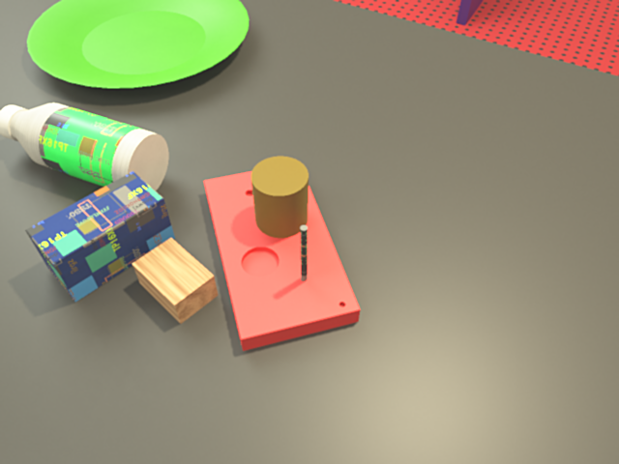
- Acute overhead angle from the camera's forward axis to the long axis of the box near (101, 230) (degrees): 45 degrees
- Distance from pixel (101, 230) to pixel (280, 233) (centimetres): 12.9 centimeters
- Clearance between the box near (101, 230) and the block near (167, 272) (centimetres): 1.7 centimeters
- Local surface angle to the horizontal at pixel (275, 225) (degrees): 90 degrees
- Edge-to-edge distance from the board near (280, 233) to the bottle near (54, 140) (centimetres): 4.2 centimeters
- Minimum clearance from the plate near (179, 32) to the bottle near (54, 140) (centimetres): 5.6 centimeters
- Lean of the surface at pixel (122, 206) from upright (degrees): 90 degrees
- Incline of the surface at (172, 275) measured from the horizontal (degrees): 0 degrees
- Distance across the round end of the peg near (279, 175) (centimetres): 4.2 centimeters
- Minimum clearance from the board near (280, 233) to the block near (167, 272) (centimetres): 0.8 centimeters
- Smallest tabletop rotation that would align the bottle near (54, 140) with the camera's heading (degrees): 67 degrees
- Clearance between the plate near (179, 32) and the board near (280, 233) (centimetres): 14.5 centimeters
